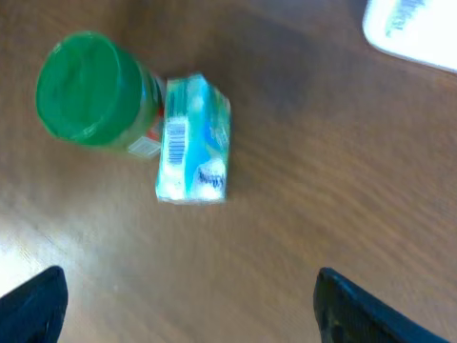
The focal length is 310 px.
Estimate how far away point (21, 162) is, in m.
0.318
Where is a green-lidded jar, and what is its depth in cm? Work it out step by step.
Position in the image: (97, 94)
Endpoints: (92, 147), (113, 42)
Apparent size = sqrt((113 - 92)^2 + (147 - 42)^2) = 107 px
Real size ≈ 6.1 cm
Distance = focal length * real size / apparent size = 310 * 6.1 / 107 = 17.7 cm
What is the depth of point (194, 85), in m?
0.188
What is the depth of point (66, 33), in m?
0.312
